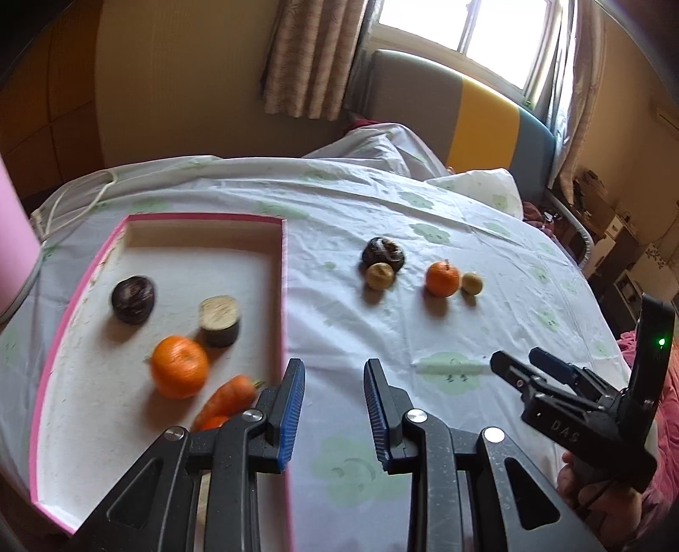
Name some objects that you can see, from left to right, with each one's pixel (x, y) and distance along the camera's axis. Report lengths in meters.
1. dark dried mushroom: [133, 299], 0.160 m
2. orange carrot: [216, 421], 0.128 m
3. orange carrot: [237, 395], 0.144 m
4. dark dried mushroom: [378, 249], 0.267 m
5. small brown longan: [379, 276], 0.244 m
6. padded headboard: [468, 125], 0.844 m
7. small brown longan: [472, 283], 0.275 m
8. white pillow: [496, 188], 0.592 m

